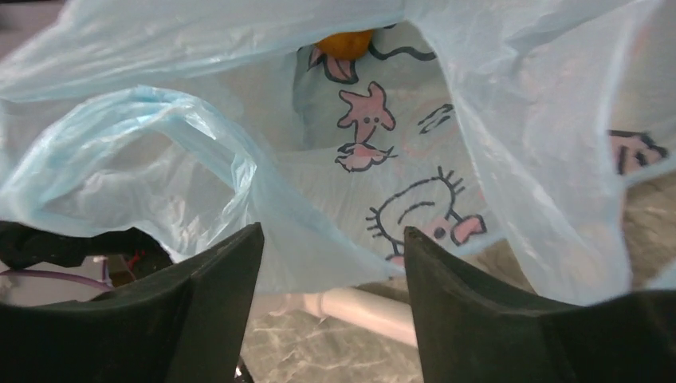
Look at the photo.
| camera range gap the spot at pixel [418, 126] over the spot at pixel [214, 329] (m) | 0.169 |
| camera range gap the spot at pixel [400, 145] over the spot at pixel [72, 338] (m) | 0.222 |
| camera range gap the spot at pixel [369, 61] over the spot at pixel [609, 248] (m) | 0.120 |
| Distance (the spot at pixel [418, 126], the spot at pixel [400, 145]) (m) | 0.020 |
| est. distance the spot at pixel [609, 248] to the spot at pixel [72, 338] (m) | 0.212 |
